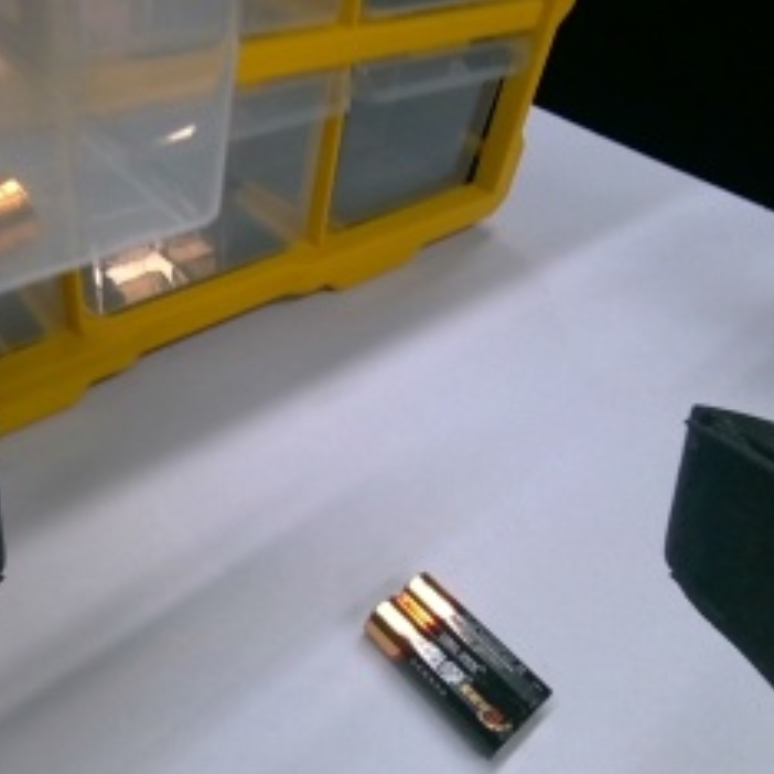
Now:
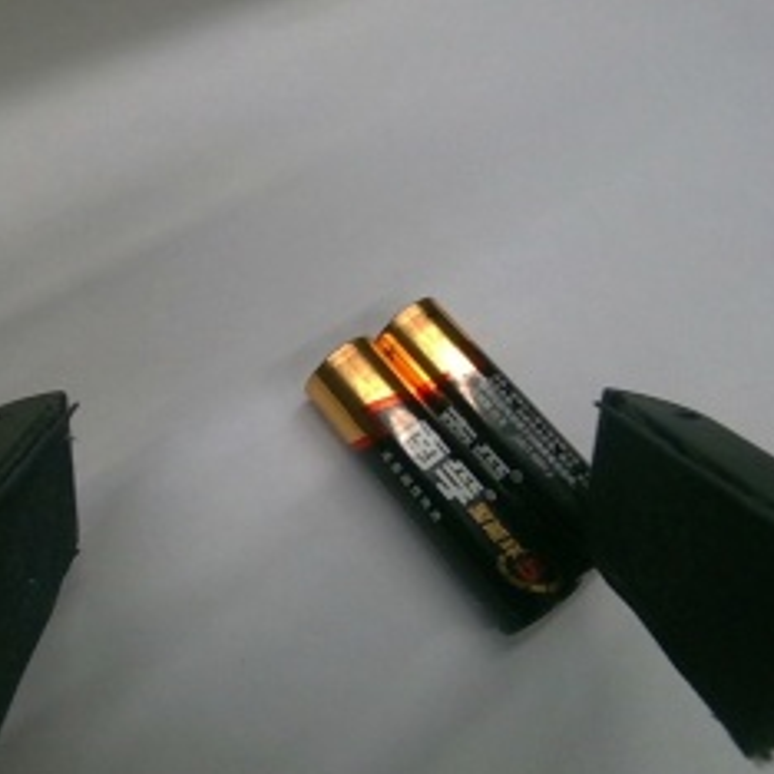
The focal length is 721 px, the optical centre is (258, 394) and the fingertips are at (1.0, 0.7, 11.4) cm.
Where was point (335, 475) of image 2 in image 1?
[383, 675]
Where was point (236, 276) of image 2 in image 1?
[315, 561]
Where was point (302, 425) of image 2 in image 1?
[362, 647]
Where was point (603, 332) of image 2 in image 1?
[526, 585]
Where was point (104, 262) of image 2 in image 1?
[240, 557]
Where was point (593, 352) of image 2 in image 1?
[522, 597]
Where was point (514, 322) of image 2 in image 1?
[474, 582]
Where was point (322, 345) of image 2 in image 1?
[369, 602]
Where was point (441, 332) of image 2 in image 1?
[433, 591]
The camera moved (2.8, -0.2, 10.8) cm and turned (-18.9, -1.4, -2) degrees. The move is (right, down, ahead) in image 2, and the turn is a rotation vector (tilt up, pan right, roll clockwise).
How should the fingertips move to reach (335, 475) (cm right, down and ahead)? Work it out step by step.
Match in image 1: (383, 675)
Lens distortion: small
Corrected for the turn = (383, 675) rotated by (18.9, 1.4, 2) degrees = (387, 429)
Shift in x = 387 - 335 = 52 px
Pixels from centre = 387 - 258 = 129 px
Depth = (focal length · move right - pixels from centre · move ahead) / shift = (721 · 2.8 - 129 · 10.8) / 52 = (2018.8 - 1393.2) / 52 = 625.6 / 52 = 12.0 cm
Right of the camera = (x - centre x) · depth / focal length = (335 - 258) · 12.0 / 721 = 1.3 cm
Down from the camera = (y - centre y) · depth / focal length = (475 - 394) · 12.0 / 721 = 1.3 cm
Offset = (right, down, depth) - fingertips = (1.3, 1.3, 12.0) - (1.0, 0.7, 11.4) = (0.3, 0.6, 0.6) cm
Between the fingers? maybe
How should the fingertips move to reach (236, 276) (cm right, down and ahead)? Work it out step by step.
Match in image 1: (315, 561)
Lens distortion: small
Corrected for the turn = (315, 561) rotated by (18.9, 1.4, 2) degrees = (330, 322)
Shift in x = 330 - 236 = 94 px
Pixels from centre = 330 - 258 = 72 px
Depth = (focal length · move right - pixels from centre · move ahead) / shift = (721 · 2.8 - 72 · 10.8) / 94 = (2018.8 - 777.6) / 94 = 1241.2 / 94 = 13.2 cm
Right of the camera = (x - centre x) · depth / focal length = (236 - 258) · 13.2 / 721 = -0.4 cm
Down from the camera = (y - centre y) · depth / focal length = (276 - 394) · 13.2 / 721 = -2.2 cm
Offset = (right, down, depth) - fingertips = (-0.4, -2.2, 13.2) - (1.0, 0.7, 11.4) = (-1.4, -2.9, 1.8) cm
Between the fingers? no
